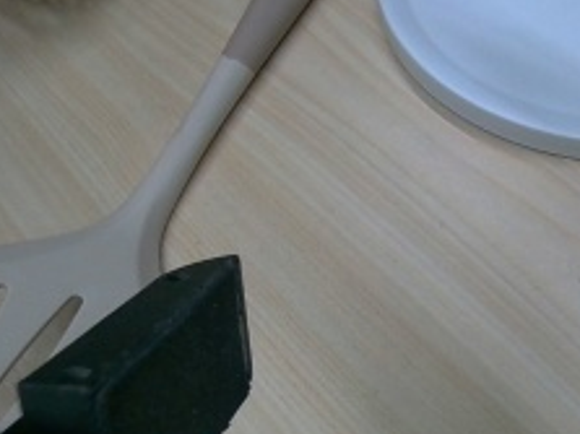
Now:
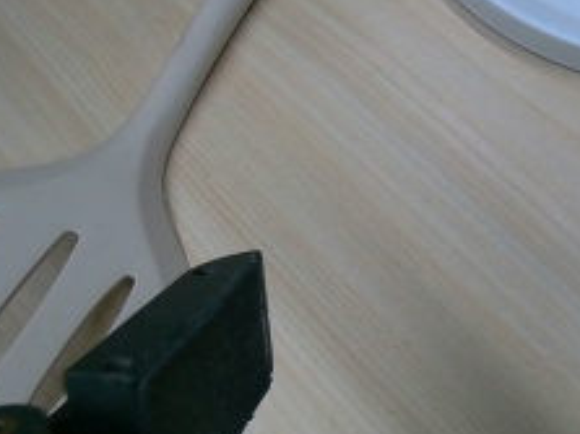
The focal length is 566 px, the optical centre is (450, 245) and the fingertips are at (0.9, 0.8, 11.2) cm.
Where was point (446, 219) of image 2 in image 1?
[411, 279]
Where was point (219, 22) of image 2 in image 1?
[214, 109]
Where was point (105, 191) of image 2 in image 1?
[108, 258]
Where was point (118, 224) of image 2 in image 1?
[118, 288]
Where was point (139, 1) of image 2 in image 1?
[145, 92]
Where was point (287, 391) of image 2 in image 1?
out of view
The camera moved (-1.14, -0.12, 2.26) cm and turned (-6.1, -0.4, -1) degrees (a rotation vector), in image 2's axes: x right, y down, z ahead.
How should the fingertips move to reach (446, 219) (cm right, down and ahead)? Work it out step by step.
In image 1: (411, 279)
Lens distortion: small
With the camera's turn undone = (411, 279) rotated by (6.1, 0.4, 1) degrees = (415, 218)
Disparity in x = 415 − 446 = -31 px
Pixels from centre = 415 − 450 = -35 px
Depth = (focal length × move right − pixels from centre × move ahead) / disparity = (566 × (-1.14) − (-35) × 2.26) / (-31) = (-645.24 − (-79.1)) / (-31) = -566.14 / (-31) = 18.3 cm
Right of the camera = (x − centre x) × depth / focal length = (446 − 450) × 18.3 / 566 = -0.1 cm
Down from the camera = (y − centre y) × depth / focal length = (219 − 245) × 18.3 / 566 = -0.8 cm
From the fingertips = (right, down, depth) − fingertips = (-0.1, -0.8, 18.3) − (0.9, 0.8, 11.2) = (-1.0, -1.6, 7.1) cm
If I closed now, would that point be between the fingertips? no
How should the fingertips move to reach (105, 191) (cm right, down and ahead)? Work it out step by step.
In image 1: (108, 258)
Lens distortion: small
With the camera's turn undone = (108, 258) rotated by (6.1, 0.4, 1) degrees = (112, 192)
Disparity in x = 112 − 105 = 7 px, too small to triangulate
Depth ≈ 18.1 cm
Right of the camera = (x − centre x) × depth / focal length = (105 − 450) × 18.1 / 566 = -11.0 cm
Down from the camera = (y − centre y) × depth / focal length = (191 − 245) × 18.1 / 566 = -1.7 cm
From the fingertips = (right, down, depth) − fingertips = (-11.0, -1.7, 18.1) − (0.9, 0.8, 11.2) = (-11.9, -2.5, 6.9) cm
If I closed now, would that point be between the fingertips? no
